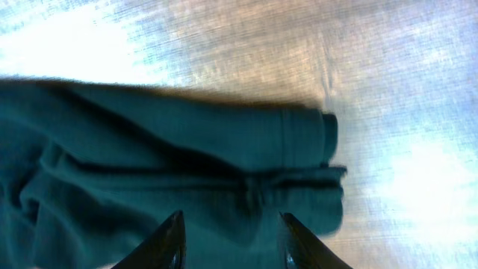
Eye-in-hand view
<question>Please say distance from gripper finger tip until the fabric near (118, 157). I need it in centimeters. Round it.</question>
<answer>9</answer>
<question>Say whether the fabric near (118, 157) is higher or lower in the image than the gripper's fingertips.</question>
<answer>higher</answer>
